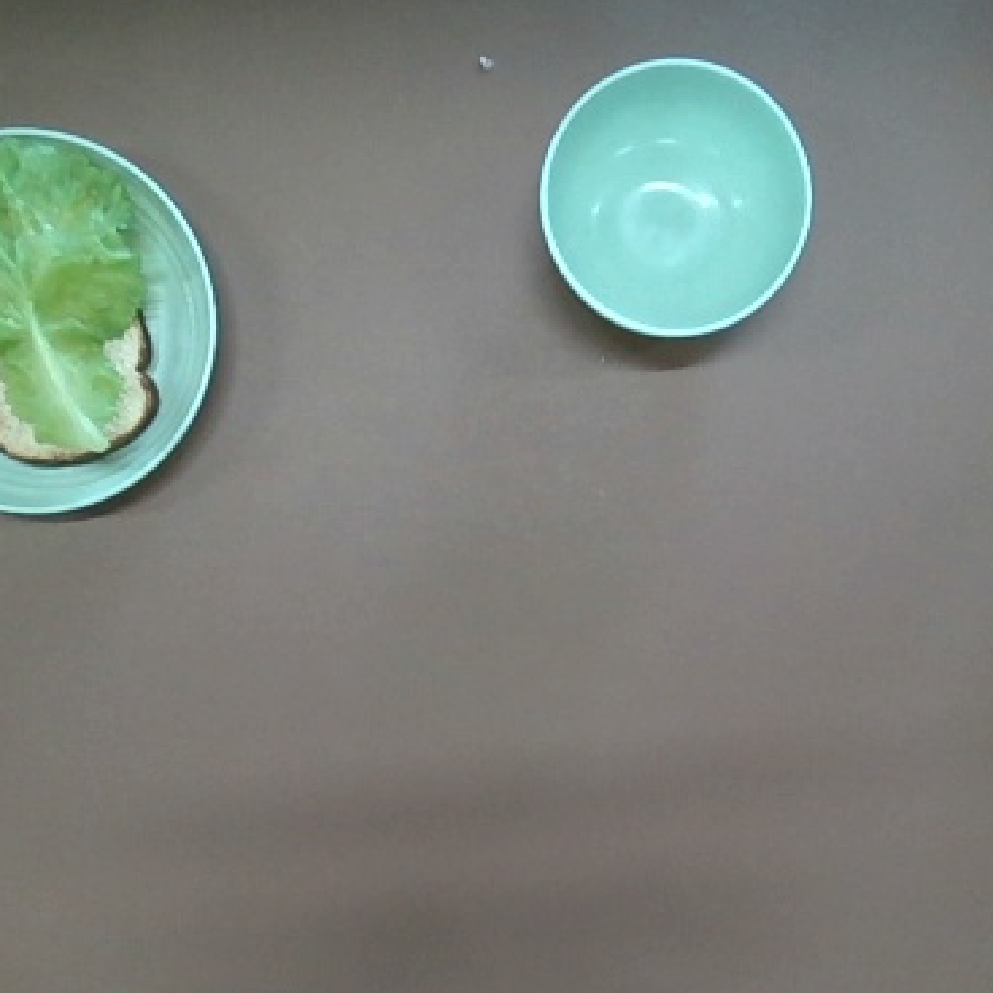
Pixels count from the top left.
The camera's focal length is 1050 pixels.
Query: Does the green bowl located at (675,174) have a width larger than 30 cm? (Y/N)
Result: N
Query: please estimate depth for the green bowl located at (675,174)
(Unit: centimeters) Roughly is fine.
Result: 55
